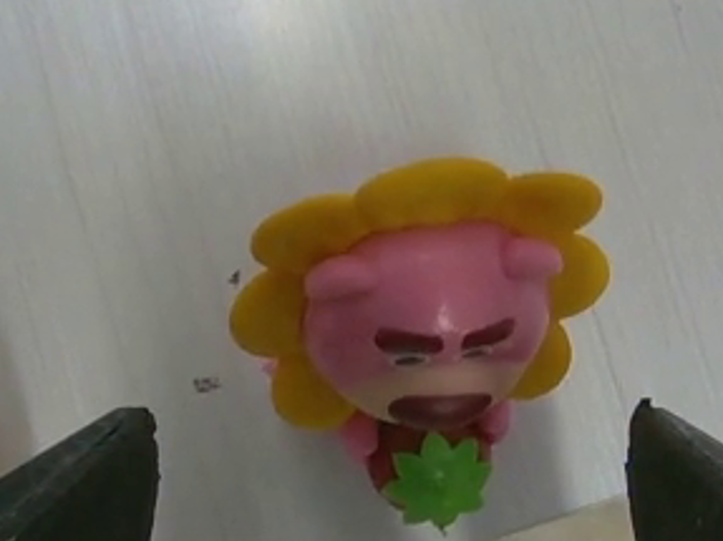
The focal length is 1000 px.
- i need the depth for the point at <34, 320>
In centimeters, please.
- about 18.4 centimeters
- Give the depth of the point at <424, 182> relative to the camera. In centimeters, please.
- about 12.6 centimeters
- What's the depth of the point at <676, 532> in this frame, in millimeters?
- about 120 millimeters
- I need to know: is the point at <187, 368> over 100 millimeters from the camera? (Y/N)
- Y
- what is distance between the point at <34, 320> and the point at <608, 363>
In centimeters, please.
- about 10.8 centimeters
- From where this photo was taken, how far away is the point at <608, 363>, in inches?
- about 7.4 inches
